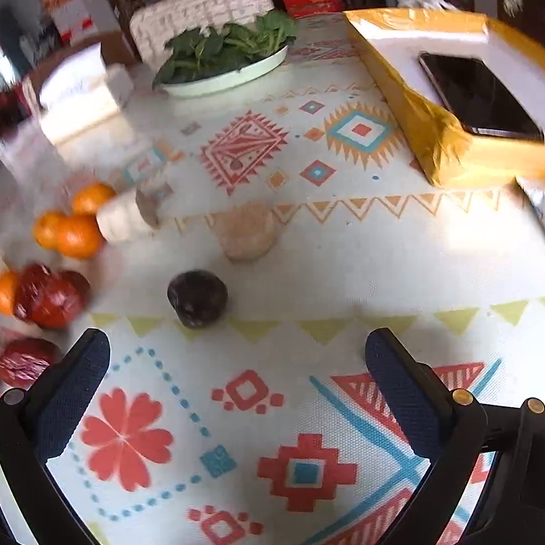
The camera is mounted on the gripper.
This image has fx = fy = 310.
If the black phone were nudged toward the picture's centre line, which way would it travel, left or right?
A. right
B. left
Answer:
B.
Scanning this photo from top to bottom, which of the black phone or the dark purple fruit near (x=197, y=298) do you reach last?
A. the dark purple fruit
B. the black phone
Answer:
A.
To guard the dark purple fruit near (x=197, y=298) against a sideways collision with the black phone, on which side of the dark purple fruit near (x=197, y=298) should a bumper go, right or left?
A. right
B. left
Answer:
A.
